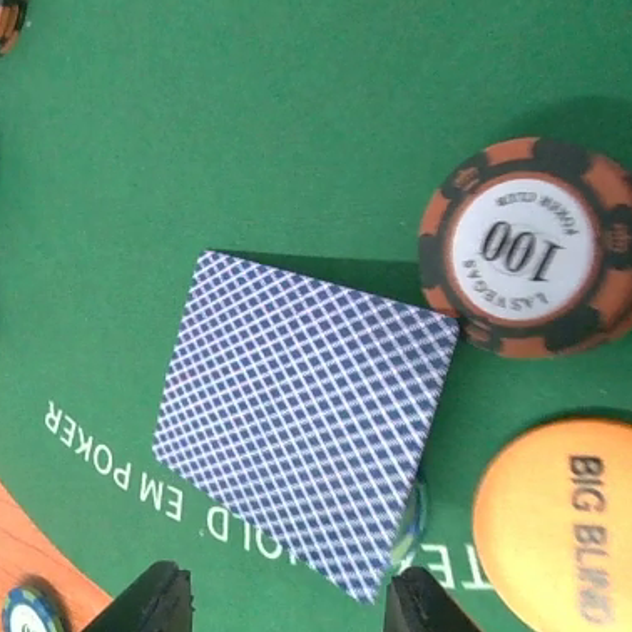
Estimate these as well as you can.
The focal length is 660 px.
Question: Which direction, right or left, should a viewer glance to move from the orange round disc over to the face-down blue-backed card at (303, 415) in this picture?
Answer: left

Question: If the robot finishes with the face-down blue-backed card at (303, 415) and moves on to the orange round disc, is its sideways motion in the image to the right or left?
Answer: right

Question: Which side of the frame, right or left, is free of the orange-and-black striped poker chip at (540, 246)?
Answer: left

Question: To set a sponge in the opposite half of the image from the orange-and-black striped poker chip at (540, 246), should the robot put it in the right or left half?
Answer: left

